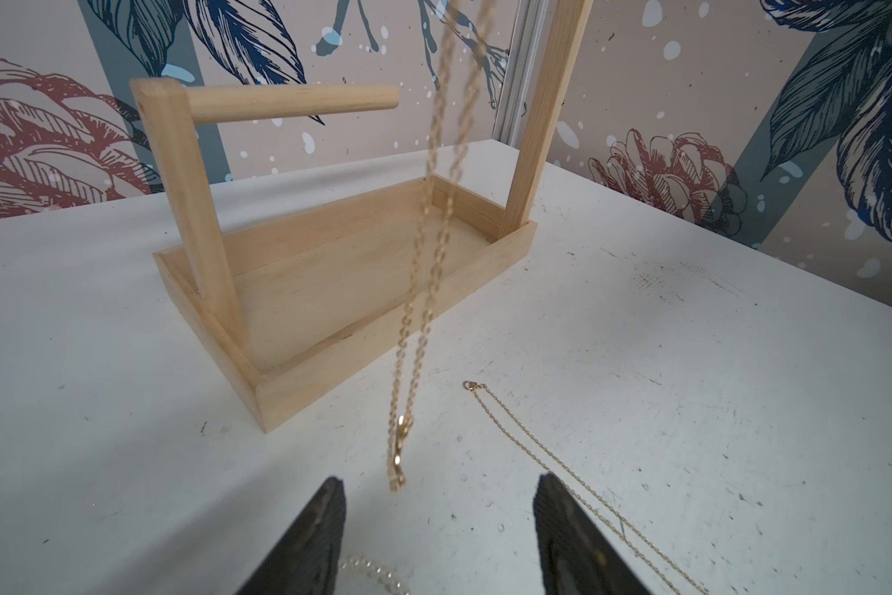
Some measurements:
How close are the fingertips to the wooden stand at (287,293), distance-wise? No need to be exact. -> The distance from the fingertips to the wooden stand at (287,293) is 229mm.
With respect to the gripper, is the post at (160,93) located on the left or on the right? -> The side of the gripper that the post at (160,93) is on is the left.
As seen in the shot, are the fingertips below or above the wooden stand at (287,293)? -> In the shot, the fingertips are below the wooden stand at (287,293).
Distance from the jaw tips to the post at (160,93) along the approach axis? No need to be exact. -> Depth-wise, along the approach, the post at (160,93) lies in front of the fingers by 99mm.
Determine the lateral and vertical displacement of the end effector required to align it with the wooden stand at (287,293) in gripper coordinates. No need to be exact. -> In gripper coordinates, pointing the fingers straight at the wooden stand at (287,293) calls for a shift of 124mm left and 37mm down.
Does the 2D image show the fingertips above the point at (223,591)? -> Yes.
